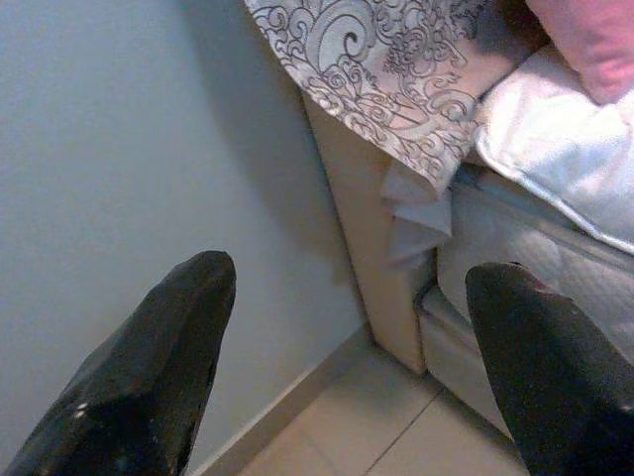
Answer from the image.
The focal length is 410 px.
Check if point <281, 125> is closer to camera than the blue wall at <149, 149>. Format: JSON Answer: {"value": false}
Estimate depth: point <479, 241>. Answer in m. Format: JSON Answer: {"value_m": 0.501}
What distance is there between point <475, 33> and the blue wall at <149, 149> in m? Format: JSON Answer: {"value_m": 0.411}
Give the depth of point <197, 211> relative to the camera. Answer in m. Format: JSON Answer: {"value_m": 0.555}
